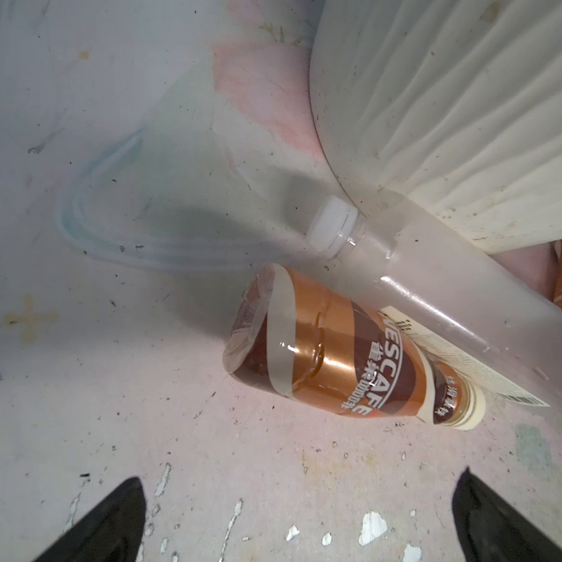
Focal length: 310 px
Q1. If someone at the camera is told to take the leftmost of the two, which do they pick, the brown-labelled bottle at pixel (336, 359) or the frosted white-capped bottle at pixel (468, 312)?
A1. the brown-labelled bottle

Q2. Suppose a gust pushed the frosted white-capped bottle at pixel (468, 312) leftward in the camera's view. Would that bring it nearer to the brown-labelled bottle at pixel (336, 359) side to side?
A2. yes

